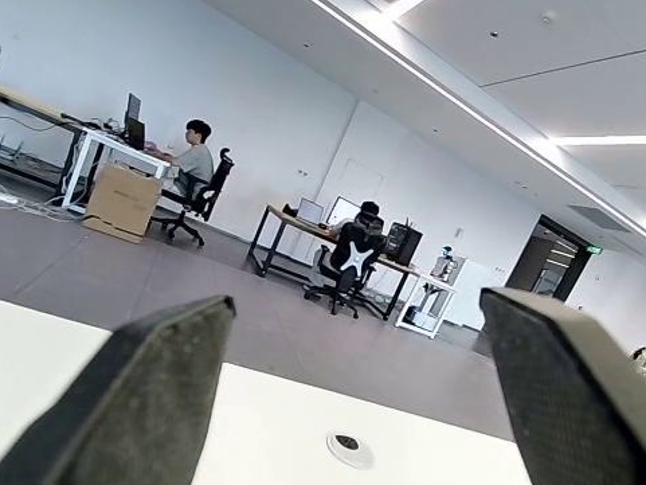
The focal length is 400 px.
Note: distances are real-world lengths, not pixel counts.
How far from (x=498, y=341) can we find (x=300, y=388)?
529mm

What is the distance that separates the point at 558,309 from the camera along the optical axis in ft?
0.24

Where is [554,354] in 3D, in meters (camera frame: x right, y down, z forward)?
(0.038, 0.018, 0.064)

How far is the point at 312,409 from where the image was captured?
1.730 ft

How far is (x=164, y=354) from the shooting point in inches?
2.68

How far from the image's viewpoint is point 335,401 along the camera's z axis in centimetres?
57.7

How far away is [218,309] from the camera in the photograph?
8.8 centimetres

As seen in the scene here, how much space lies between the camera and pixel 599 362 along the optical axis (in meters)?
0.06

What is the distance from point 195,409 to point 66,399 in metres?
0.03

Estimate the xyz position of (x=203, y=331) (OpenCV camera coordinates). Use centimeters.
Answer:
(-2.4, 1.8, 8.1)

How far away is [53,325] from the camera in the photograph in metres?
0.45

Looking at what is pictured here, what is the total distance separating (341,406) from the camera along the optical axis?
1.873 ft

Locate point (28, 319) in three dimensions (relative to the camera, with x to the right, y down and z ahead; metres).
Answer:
(-0.318, 0.084, 0.447)

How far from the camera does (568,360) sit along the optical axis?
2.37 inches

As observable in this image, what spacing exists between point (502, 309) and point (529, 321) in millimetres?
10
